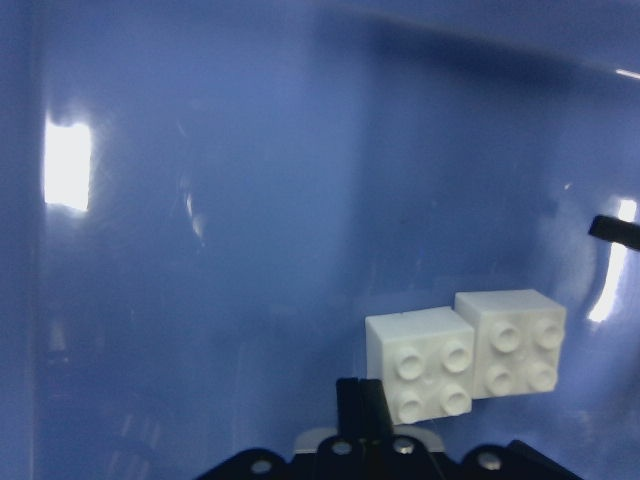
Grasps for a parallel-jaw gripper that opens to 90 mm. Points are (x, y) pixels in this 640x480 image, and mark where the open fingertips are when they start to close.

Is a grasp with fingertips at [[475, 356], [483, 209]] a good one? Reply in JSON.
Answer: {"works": false, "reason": "finger_hits_object"}

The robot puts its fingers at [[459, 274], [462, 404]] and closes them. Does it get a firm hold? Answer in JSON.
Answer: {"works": true}

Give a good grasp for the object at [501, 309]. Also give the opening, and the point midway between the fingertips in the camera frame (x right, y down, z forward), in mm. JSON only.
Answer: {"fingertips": [[470, 246], [479, 421]], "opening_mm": 71, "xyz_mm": [55, 35, 168]}

